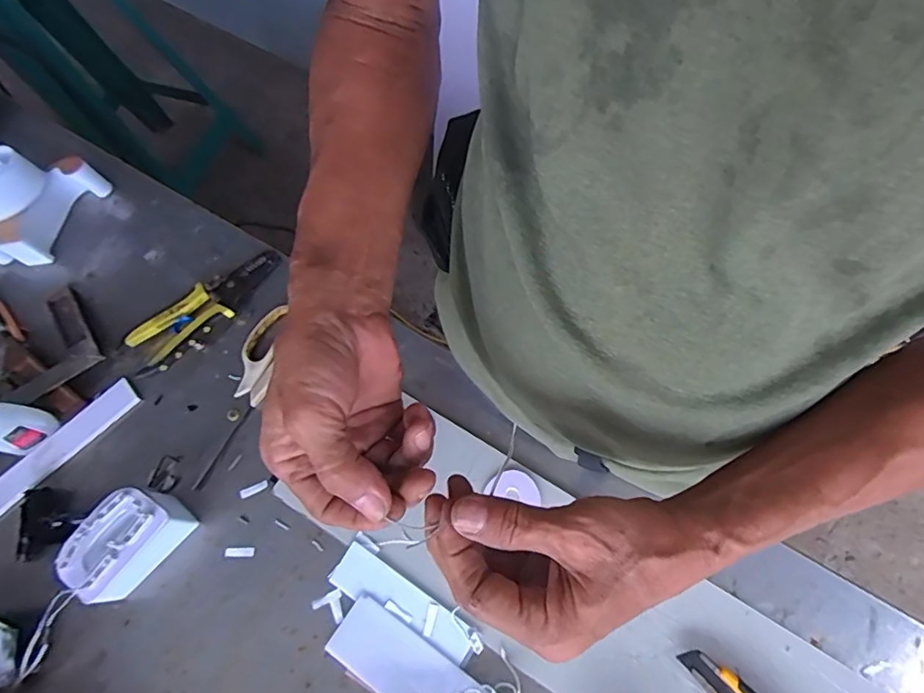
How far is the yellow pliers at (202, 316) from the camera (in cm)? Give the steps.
Edge pixels: (132, 362), (281, 256)
True span parallel to the image plane ≈ 18.9 cm
Span in pixels = √((281 - 132)² + (362 - 256)²) = 183 px
Focal length ≈ 530 px
Depth = focal length · true span / span in pixels = 530 · 18.9 / 183 = 54.7 cm
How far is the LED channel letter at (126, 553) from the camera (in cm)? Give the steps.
Edge pixels: (74, 596), (174, 497)
True span parallel to the image plane ≈ 12.0 cm
Span in pixels = √((174 - 74)² + (596 - 497)²) = 141 px
Depth = focal length · true span / span in pixels = 530 · 12.0 / 141 = 45.1 cm
